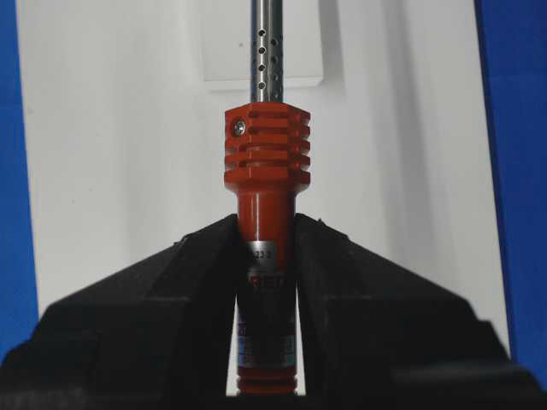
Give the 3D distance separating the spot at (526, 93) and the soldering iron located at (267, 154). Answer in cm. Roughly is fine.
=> 21 cm
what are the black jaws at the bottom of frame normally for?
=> Gripping and holding objects
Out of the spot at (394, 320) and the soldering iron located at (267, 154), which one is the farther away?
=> the soldering iron located at (267, 154)
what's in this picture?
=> A red-handled tool with a perforated metal shaft, held between black gripper fingers over a whitish surface with blue at the edges.
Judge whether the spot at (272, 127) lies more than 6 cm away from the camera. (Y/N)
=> Y
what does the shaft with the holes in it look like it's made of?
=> Metal, probably steel
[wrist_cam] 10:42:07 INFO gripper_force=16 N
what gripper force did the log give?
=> 16 N
